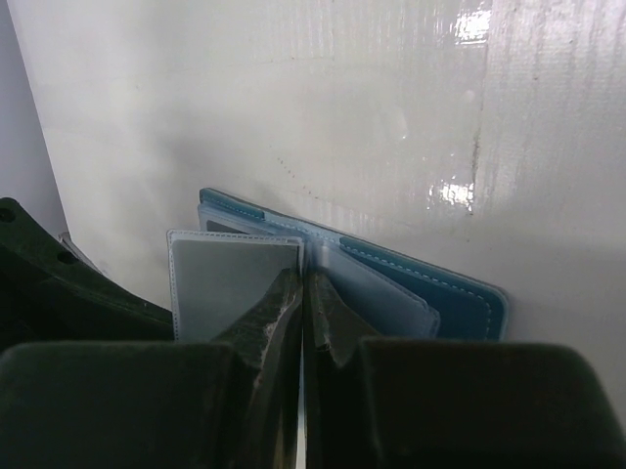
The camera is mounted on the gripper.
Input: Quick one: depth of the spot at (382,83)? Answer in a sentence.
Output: The estimated depth of the spot at (382,83) from the camera is 10.9 cm.
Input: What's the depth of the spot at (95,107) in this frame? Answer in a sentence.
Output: The range from the camera to the spot at (95,107) is 30.8 cm.
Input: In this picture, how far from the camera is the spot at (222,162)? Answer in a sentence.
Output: The distance between the lens and the spot at (222,162) is 18.5 cm.
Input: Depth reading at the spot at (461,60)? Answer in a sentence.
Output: From the viewpoint of this photo, the spot at (461,60) is 9.2 cm away.
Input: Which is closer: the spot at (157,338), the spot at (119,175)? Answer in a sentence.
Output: Of the spot at (157,338) and the spot at (119,175), nearest the camera position is the spot at (157,338).
